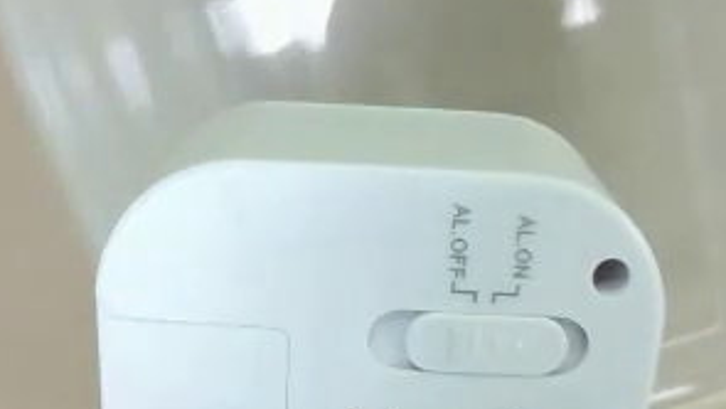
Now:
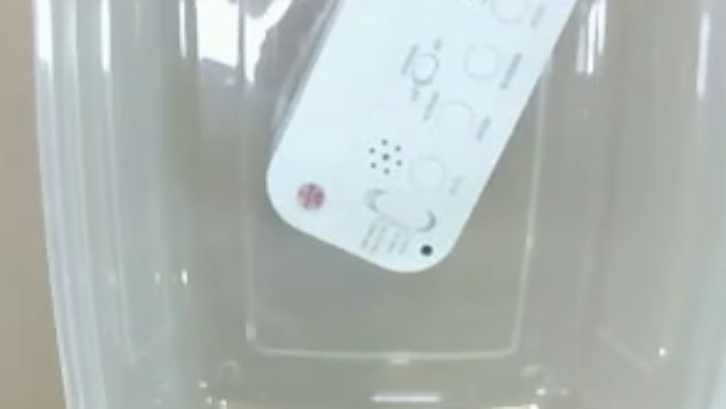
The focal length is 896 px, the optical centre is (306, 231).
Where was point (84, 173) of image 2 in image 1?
hidden
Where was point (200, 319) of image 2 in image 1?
hidden
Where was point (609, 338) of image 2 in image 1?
out of view
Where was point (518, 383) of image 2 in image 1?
out of view
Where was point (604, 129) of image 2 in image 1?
out of view
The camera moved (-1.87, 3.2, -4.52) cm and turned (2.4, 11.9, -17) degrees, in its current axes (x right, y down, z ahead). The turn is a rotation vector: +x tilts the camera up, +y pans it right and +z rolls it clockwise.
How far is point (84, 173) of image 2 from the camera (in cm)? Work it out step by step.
Same point in image 1: hidden, so can't triangulate
Estimated depth ≈ 26.0 cm
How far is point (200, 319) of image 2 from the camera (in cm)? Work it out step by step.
Same point in image 1: hidden, so can't triangulate
Estimated depth ≈ 37.1 cm
